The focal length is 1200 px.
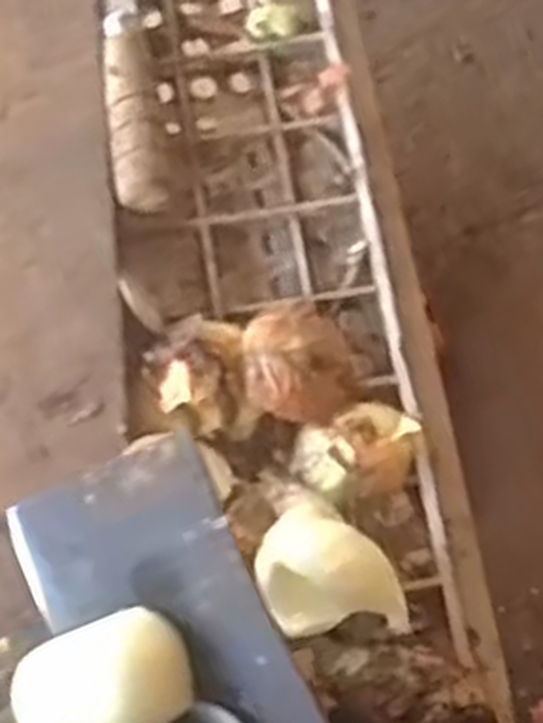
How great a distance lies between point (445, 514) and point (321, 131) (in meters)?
0.18

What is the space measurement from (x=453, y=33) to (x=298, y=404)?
53.0 centimetres

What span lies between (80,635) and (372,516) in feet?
0.45

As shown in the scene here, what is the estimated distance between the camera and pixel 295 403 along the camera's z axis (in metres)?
0.48

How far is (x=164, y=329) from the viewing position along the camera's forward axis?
47.7 centimetres

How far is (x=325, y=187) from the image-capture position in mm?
521

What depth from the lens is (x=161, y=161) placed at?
51.2 cm

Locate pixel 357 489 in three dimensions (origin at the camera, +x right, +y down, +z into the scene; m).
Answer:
(0.032, 0.050, 0.461)

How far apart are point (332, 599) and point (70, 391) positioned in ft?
0.42

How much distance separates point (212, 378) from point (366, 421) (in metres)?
0.06

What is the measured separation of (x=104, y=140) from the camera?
508mm

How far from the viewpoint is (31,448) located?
0.44 metres

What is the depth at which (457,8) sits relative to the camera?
926 millimetres

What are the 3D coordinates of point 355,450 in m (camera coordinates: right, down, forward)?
(0.032, 0.035, 0.468)

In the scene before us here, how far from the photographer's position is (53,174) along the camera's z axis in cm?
49.2

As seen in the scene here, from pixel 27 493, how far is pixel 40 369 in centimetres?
5.0

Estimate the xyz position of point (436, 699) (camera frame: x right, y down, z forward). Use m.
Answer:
(0.055, 0.112, 0.396)

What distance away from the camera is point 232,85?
539 millimetres
